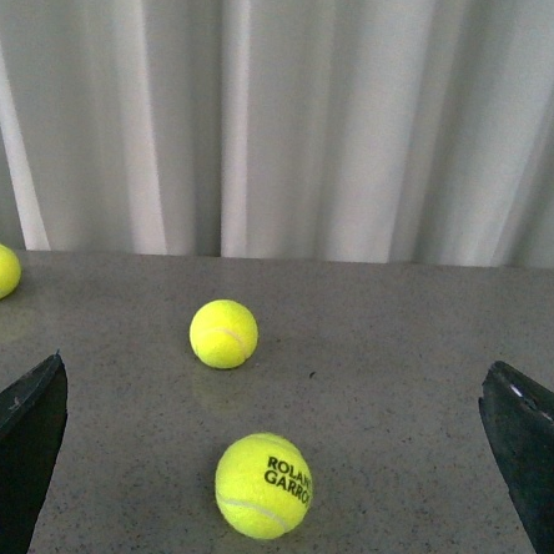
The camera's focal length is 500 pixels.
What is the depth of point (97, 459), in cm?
40.6
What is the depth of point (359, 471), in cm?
40.2
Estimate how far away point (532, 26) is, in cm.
53.8
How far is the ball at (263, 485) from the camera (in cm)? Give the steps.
Real span ≈ 6.5 cm
Edge pixels: (216, 485), (312, 485)
Span in pixels = 312 - 216 = 96 px
Distance = focal length * real span / span in pixels = 500 * 6.5 / 96 = 33.9 cm
